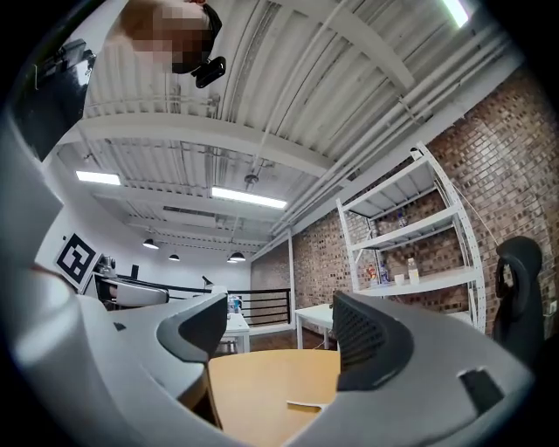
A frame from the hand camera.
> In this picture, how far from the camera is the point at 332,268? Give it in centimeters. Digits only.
218.3
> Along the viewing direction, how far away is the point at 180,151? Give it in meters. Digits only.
1.640
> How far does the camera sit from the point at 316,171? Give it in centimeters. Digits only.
184.7
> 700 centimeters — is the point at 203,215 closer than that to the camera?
Yes.
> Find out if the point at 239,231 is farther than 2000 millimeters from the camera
Yes.
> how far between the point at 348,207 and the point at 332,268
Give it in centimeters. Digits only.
136.0
